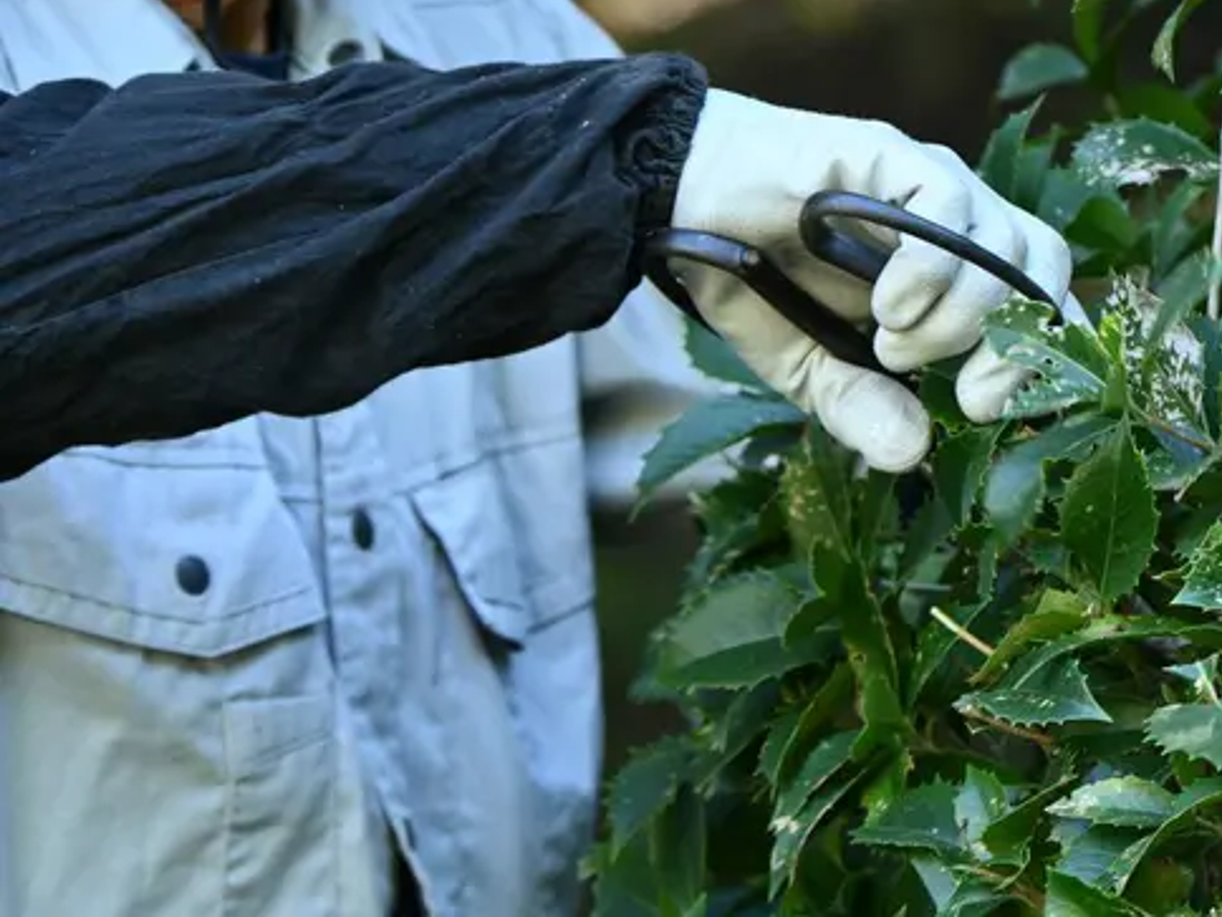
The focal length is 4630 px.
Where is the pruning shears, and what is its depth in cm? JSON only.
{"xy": [824, 251], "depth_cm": 147.8}
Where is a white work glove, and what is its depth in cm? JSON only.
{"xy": [910, 291], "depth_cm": 145.3}
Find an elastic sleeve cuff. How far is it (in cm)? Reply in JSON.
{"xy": [665, 142], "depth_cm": 148.7}
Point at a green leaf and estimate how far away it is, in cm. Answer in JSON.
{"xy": [862, 642], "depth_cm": 158.8}
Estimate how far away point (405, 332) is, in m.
1.480
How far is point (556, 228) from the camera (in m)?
1.468
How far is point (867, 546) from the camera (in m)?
1.639
